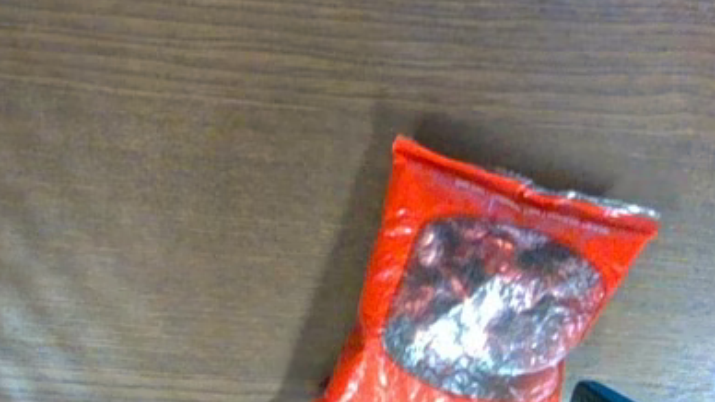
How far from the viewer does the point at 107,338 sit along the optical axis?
29.0 cm

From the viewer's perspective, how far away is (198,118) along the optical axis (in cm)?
27.2

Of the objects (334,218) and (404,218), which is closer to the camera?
(404,218)

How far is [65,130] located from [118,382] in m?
0.131

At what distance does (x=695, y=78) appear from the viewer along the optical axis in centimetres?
27.5

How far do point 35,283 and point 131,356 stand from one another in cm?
6.1

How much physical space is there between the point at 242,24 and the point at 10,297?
0.593ft

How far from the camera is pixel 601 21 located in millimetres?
270

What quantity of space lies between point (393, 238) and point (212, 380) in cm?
12.0

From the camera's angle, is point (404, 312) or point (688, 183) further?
point (688, 183)

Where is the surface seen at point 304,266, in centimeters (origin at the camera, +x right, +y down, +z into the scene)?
(-2.6, 3.1, 28.6)

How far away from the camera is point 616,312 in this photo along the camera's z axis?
0.294 m

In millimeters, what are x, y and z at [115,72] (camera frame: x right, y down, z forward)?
(-113, -60, 267)

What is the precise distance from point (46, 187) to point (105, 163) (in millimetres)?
33

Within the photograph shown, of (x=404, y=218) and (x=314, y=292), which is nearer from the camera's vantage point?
(x=404, y=218)

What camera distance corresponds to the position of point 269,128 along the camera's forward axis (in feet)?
0.898

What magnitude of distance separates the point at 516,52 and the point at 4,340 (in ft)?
0.940

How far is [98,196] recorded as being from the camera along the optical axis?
0.277 metres

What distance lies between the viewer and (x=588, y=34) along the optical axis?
0.888ft

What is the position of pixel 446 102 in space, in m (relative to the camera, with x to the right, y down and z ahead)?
(0.038, -0.044, 0.274)

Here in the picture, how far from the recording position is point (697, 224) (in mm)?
287
